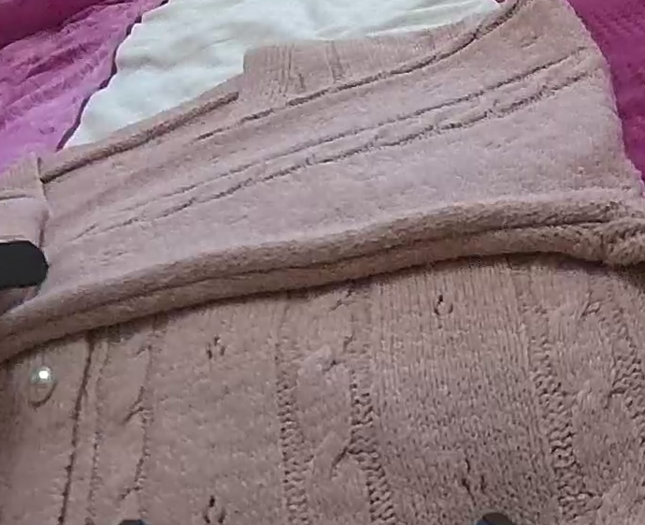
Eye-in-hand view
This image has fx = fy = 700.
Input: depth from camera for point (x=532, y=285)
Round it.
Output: 0.18m
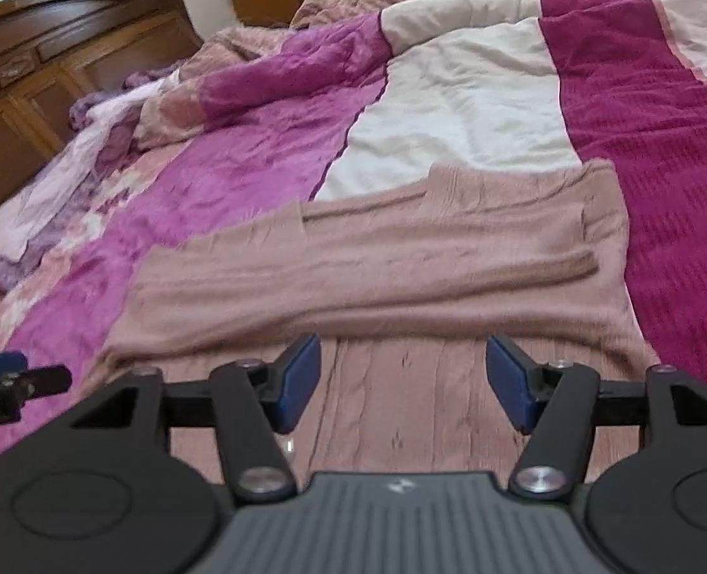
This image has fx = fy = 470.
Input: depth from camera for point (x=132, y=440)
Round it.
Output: 0.07m
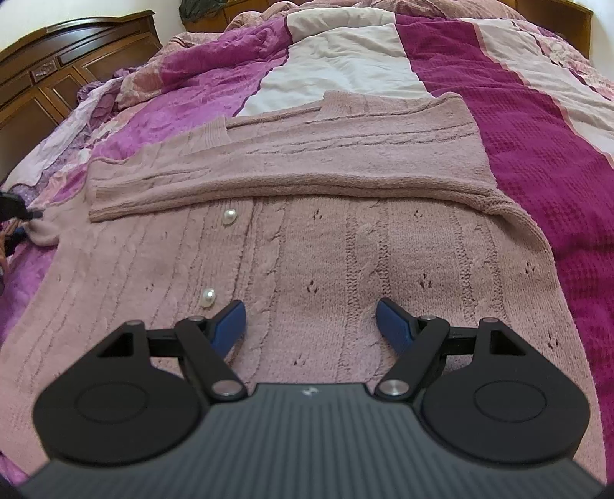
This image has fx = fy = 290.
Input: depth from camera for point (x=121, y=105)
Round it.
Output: 0.72m
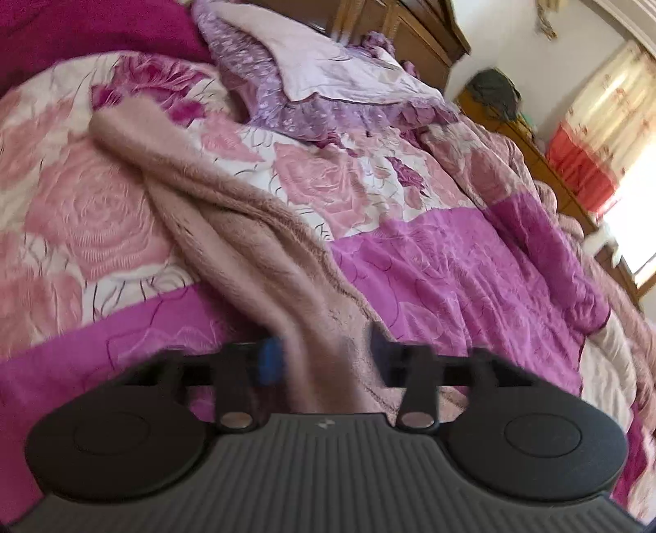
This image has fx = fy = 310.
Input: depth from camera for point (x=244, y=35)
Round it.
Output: 0.29m
